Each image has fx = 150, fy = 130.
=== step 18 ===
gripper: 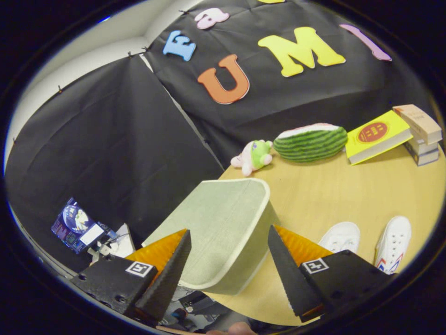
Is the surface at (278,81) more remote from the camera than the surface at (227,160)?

no

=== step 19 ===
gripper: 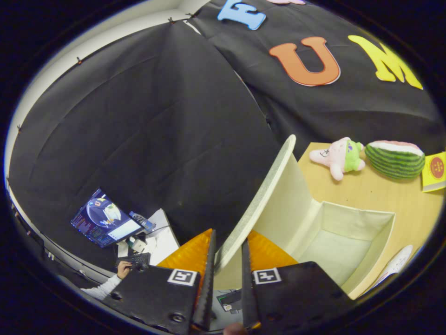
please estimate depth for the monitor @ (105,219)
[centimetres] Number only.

60.0

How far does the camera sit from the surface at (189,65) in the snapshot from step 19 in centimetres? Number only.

62.5

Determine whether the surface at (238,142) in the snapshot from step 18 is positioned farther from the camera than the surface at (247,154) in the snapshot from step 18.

yes

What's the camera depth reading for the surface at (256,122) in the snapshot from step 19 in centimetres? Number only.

85.5

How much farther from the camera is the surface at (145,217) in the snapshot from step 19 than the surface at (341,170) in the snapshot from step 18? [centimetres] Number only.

57.8

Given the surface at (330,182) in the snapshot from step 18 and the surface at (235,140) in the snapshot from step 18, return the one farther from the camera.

surface at (235,140) in the snapshot from step 18

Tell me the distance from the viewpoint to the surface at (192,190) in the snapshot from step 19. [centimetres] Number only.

92.4

